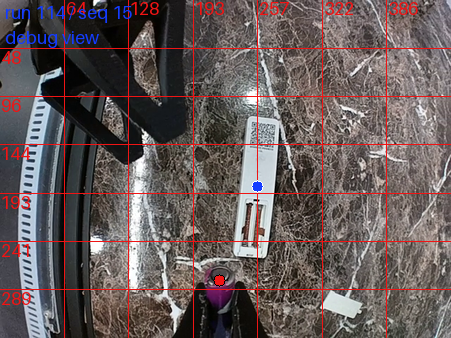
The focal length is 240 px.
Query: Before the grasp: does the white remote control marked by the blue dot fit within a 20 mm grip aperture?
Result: no
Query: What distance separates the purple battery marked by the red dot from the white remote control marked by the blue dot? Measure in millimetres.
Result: ~175 mm
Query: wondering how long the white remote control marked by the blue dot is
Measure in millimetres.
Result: ~149 mm
